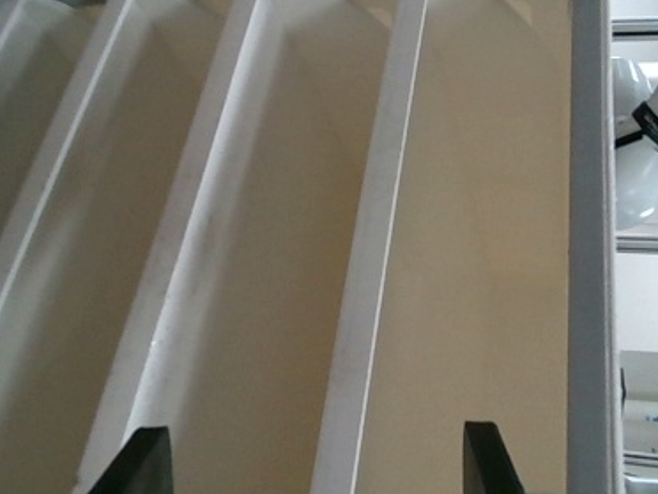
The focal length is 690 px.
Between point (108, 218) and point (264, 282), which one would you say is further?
point (108, 218)

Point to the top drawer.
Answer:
(490, 206)

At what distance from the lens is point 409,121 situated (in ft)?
0.758

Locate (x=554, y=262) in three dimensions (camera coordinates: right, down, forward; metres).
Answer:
(0.070, 0.005, 0.209)

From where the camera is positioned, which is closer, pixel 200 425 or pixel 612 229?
pixel 612 229

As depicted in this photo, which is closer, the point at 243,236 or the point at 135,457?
the point at 135,457

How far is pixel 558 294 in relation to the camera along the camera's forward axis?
0.667ft

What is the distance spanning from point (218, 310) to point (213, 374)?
22 millimetres

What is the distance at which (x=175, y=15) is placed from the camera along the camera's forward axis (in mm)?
307

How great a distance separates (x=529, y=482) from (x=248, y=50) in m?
0.180

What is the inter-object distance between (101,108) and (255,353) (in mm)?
125

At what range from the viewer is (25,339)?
9.87 inches

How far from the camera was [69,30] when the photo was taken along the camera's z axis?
1.053 feet

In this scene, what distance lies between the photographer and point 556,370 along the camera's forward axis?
197mm

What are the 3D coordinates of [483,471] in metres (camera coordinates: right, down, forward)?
(0.030, 0.043, 0.134)

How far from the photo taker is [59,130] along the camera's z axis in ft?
0.890

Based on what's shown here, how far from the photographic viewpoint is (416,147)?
236 mm
